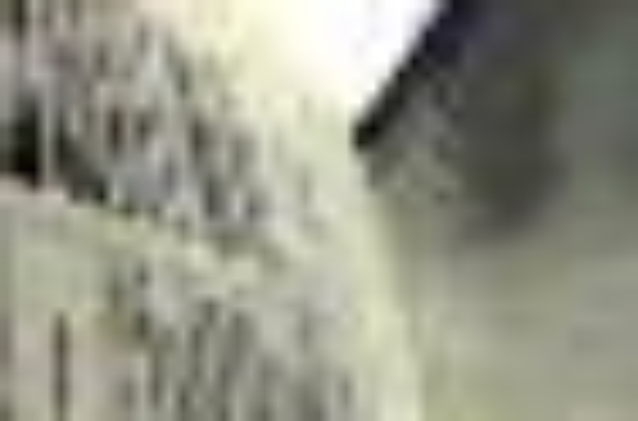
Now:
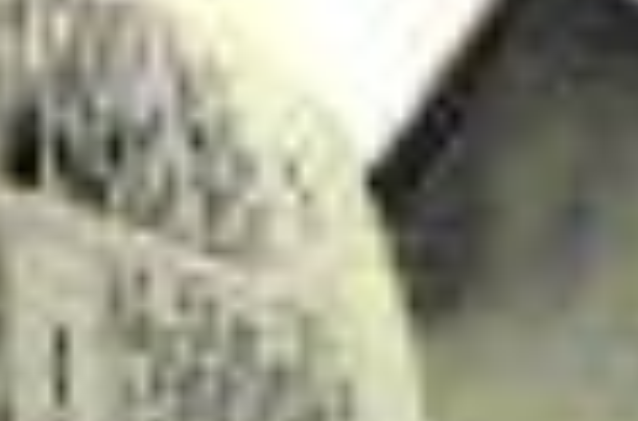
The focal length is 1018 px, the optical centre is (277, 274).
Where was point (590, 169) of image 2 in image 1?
[587, 107]
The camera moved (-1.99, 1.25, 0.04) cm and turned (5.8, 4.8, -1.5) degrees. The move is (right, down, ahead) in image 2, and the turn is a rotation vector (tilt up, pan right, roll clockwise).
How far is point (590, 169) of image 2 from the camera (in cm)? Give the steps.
Same point in image 1: (587, 107)
Lens distortion: too large to triangulate
Depth by eye ≈ 23.1 cm
